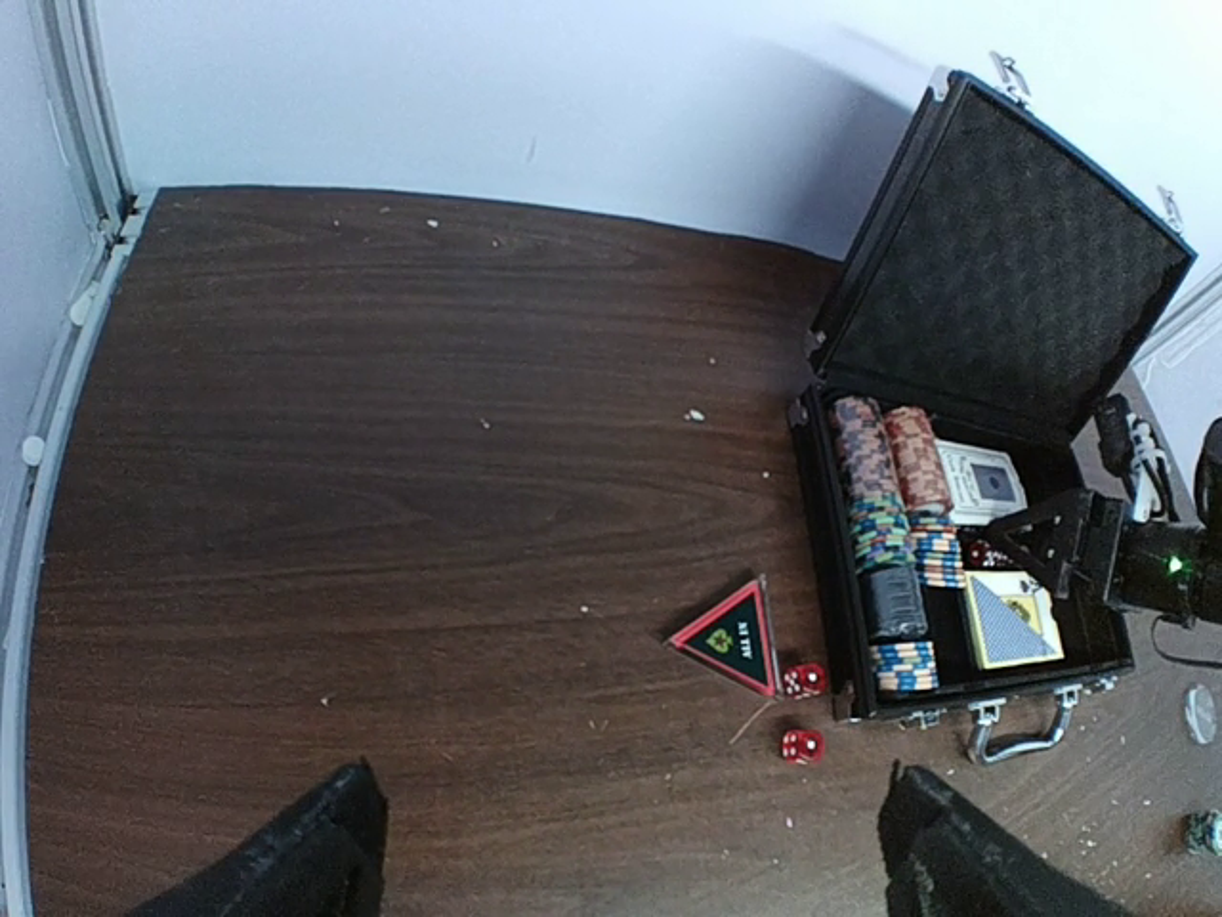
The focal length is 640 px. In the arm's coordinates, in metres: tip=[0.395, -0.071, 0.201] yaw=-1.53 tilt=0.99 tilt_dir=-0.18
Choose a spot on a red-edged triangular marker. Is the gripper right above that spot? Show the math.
Red-edged triangular marker: at (728, 639)
Where the gripper would land: (495, 813)
Offset right in the picture ≈ 0.112 m
Offset up in the picture ≈ 0.091 m
Picture right, in the arm's axes = (cos(yaw), sin(yaw)) = (cos(-1.53), sin(-1.53)) = (0.041, -0.999)
Picture up, in the arm's axes = (-sin(yaw), cos(yaw)) = (0.999, 0.041)
Move = offset right × picture right + offset up × picture up = 0.112 × (0.041, -0.999) + 0.091 × (0.999, 0.041) = (0.096, -0.108) m
New position = tip + move = (0.395, -0.071) + (0.096, -0.108) = (0.491, -0.179) m
Distance to move = √(0.096² + (-0.108)²) = 0.144 m
Lined up (within 0.02 m)? 0.144 ≥ 0.02, so no
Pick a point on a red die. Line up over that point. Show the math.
Red die: at (799, 746)
Where the gripper would land: (495, 813)
Offset right in the picture ≈ 0.151 m
Offset up in the picture ≈ 0.035 m
Picture right, in the arm's axes = (cos(yaw), sin(yaw)) = (cos(-1.53), sin(-1.53)) = (0.041, -0.999)
Picture up, in the arm's axes = (-sin(yaw), cos(yaw)) = (0.999, 0.041)
Move = offset right × picture right + offset up × picture up = 0.151 × (0.041, -0.999) + 0.035 × (0.999, 0.041) = (0.041, -0.149) m
New position = tip + move = (0.395, -0.071) + (0.041, -0.149) = (0.436, -0.220) m
Distance to move = √(0.041² + (-0.149)²) = 0.155 m
Lined up before moving (within 0.02 m)? 0.155 ≥ 0.02, so no
